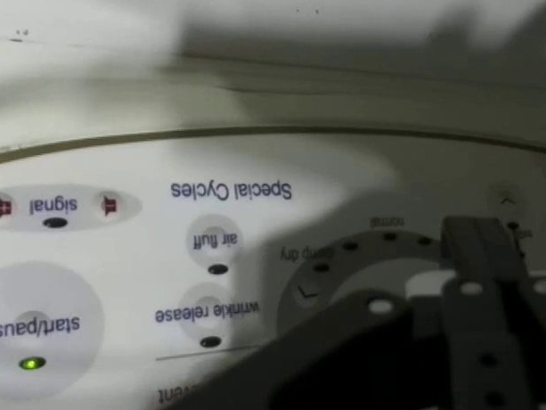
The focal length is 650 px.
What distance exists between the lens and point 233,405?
0.096 meters

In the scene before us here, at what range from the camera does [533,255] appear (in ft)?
0.859

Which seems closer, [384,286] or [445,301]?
[445,301]

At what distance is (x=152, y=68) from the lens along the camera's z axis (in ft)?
0.760

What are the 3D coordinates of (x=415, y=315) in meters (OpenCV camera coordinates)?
(0.027, 0.021, 0.124)

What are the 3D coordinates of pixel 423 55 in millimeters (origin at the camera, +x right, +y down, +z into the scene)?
(62, -61, 261)

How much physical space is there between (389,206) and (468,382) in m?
0.156

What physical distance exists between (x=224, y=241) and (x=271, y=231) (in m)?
0.017

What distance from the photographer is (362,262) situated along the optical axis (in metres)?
0.233

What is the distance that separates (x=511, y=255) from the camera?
0.139m

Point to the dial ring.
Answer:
(354, 258)

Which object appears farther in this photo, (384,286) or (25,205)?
(384,286)

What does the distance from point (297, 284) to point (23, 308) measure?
82mm

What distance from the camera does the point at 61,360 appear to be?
0.191 m

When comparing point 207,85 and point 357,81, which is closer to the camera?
point 207,85

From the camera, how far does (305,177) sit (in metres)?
0.234

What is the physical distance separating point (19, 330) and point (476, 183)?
173 millimetres

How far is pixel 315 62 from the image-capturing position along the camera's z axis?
25.1cm
